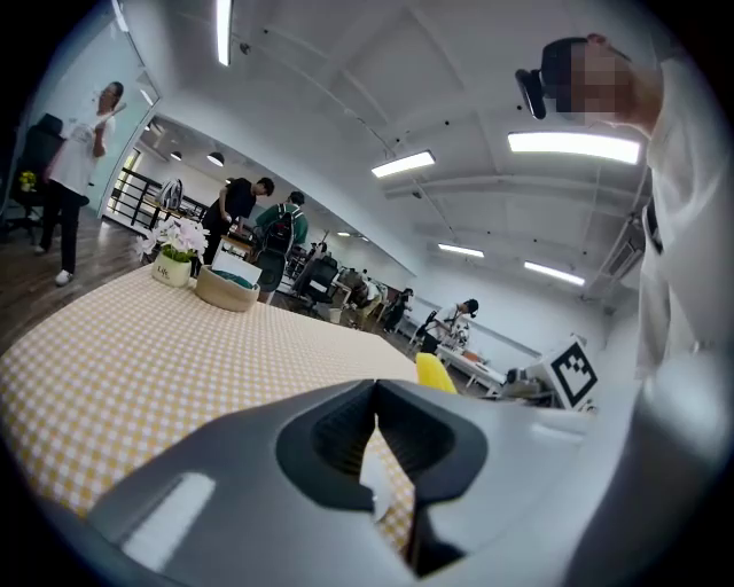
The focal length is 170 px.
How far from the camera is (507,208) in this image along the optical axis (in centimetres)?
252.3

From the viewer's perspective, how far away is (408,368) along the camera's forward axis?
2.612ft

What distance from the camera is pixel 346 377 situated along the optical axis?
0.47 meters

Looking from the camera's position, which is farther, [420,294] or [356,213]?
[420,294]

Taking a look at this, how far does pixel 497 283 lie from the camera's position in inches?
163.09

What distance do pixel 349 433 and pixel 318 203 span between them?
13.096 feet

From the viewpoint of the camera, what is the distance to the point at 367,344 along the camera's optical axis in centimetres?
86.6

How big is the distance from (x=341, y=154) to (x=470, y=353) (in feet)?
14.66

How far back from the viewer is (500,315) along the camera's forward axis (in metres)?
3.88

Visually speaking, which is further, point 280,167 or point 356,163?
point 356,163

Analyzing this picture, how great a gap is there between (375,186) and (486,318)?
446.3 cm

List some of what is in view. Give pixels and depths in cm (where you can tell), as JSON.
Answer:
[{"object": "flower pot", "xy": [171, 264]}, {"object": "basket", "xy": [226, 289], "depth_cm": 42.5}, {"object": "corn cob", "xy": [437, 373], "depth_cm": 18.1}]

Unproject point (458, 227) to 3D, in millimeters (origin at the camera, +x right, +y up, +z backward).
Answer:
(2176, 1640, -3927)

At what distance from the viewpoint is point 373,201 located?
4.01 metres

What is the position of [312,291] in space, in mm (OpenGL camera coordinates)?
(-969, 17, -2768)

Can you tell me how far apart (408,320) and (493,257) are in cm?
307.7

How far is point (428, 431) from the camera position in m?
0.07
